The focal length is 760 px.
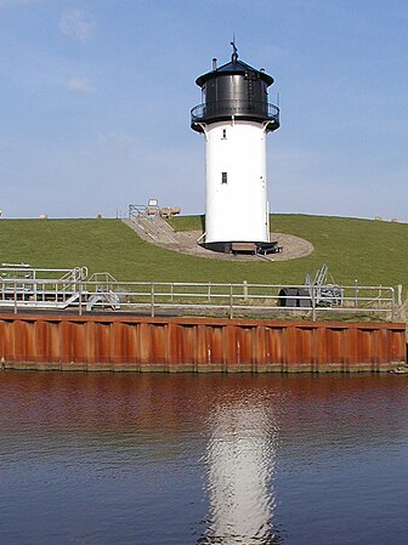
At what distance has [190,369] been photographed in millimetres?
23003

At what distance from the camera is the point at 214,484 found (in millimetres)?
11355

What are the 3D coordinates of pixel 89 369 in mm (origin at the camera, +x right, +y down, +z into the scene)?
(-3499, 2965, 23160)

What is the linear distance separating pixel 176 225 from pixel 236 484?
51.7 metres

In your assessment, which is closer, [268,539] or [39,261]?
[268,539]

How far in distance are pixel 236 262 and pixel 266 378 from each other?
87.2ft

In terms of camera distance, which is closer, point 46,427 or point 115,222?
point 46,427

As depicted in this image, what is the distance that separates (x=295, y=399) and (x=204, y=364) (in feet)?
16.0

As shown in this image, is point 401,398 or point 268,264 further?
point 268,264

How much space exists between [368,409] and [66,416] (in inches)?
270

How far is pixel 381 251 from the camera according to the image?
57.1 meters

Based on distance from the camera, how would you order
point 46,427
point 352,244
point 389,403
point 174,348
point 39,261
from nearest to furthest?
point 46,427
point 389,403
point 174,348
point 39,261
point 352,244

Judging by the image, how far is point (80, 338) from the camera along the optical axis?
23.4 meters

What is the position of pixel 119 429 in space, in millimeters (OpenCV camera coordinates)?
(-1677, 3114, 15040)

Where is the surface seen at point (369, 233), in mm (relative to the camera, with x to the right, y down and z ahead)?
(14109, -3307, 64348)

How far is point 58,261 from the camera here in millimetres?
48765

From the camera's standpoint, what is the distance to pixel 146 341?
23203 millimetres

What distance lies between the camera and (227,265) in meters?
47.8

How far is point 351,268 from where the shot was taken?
163ft

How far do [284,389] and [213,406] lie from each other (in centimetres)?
322

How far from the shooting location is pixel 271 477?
11.8m

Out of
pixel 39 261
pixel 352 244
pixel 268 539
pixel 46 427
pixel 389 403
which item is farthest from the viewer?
pixel 352 244

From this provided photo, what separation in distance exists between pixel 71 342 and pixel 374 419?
10.6 metres
